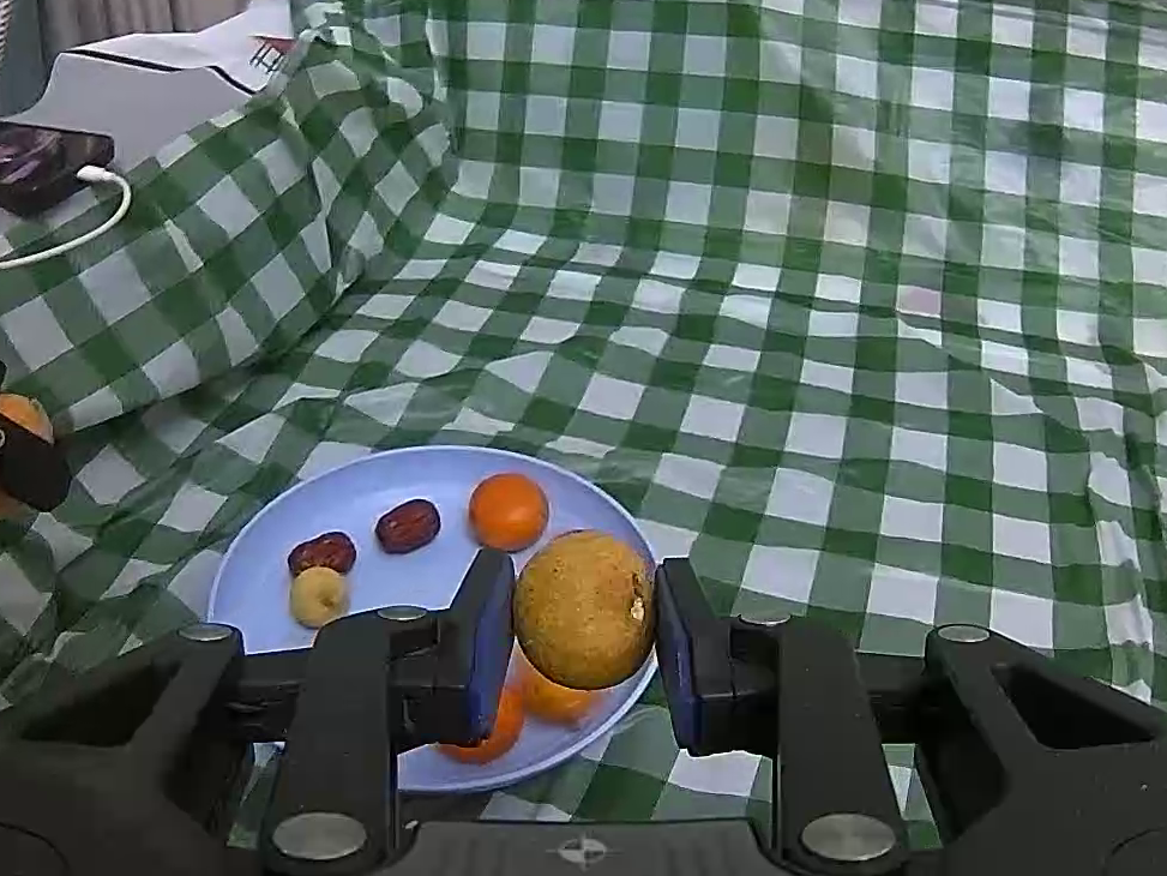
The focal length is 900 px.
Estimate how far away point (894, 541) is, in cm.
42.7
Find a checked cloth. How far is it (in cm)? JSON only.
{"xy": [955, 163], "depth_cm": 62.0}
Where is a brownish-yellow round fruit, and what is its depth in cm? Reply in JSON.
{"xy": [585, 610], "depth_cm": 12.7}
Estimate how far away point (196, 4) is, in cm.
105.7
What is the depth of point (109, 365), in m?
0.417
